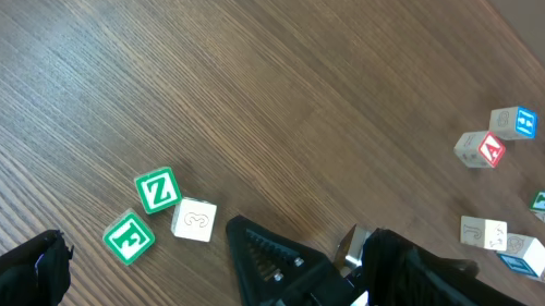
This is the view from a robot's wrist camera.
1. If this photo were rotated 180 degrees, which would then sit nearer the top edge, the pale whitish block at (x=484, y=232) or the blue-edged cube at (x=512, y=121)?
The pale whitish block.
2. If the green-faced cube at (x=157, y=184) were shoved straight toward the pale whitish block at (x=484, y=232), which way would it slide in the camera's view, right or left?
Right.
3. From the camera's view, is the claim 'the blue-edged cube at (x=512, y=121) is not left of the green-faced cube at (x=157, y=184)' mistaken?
No.
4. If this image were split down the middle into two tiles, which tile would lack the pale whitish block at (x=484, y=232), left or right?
Left.
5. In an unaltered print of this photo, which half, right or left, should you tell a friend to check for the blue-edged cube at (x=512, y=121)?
Right.
